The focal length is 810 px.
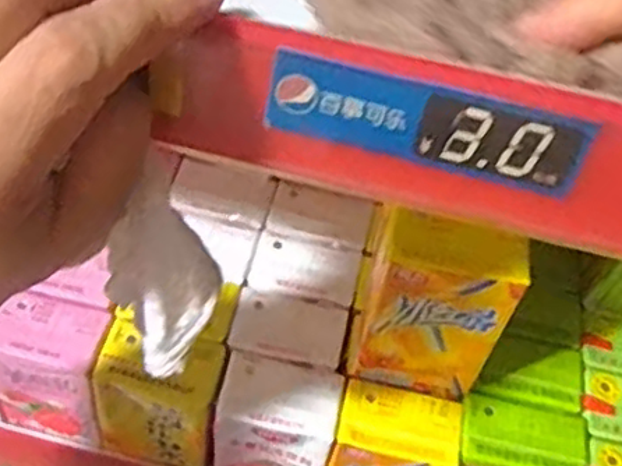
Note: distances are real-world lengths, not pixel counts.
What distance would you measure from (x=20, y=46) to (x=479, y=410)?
1.090 ft

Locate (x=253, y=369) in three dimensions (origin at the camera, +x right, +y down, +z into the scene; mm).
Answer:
(-32, 74, 437)

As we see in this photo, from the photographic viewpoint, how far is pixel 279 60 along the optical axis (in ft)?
0.668

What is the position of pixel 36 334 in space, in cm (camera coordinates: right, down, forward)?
(-14.9, 5.5, 43.1)

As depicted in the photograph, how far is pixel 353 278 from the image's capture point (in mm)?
480

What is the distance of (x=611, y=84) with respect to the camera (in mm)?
206

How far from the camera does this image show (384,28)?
0.212 meters

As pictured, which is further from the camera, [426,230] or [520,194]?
[426,230]

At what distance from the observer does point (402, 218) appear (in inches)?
14.76

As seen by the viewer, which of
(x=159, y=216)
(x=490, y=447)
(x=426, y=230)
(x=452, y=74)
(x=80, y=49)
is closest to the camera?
(x=80, y=49)

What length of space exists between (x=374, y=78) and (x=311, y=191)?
31.9 centimetres

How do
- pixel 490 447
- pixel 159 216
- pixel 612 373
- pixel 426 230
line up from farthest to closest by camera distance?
pixel 612 373 → pixel 490 447 → pixel 426 230 → pixel 159 216

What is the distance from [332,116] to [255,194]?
0.306 metres

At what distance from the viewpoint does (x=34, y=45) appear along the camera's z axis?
174 mm

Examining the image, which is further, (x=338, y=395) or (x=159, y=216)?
(x=338, y=395)

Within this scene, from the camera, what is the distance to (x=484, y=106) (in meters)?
0.202

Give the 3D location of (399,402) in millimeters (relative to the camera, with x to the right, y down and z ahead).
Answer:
(48, 92, 436)

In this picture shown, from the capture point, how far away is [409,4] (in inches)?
8.26

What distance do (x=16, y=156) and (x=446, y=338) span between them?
275 millimetres

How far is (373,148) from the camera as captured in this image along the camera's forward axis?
21.5 cm

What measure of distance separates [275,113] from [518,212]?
0.227 feet

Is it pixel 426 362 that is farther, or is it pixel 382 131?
pixel 426 362

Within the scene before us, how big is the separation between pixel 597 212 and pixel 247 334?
0.882 feet
